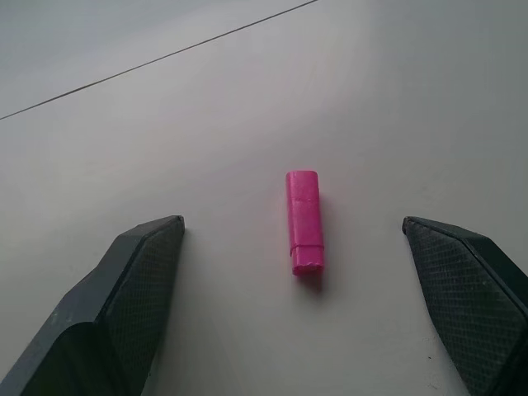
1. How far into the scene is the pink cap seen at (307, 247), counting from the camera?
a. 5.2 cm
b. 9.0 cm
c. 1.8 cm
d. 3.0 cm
b. 9.0 cm
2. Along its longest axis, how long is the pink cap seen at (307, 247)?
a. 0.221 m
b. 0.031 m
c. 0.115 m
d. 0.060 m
b. 0.031 m
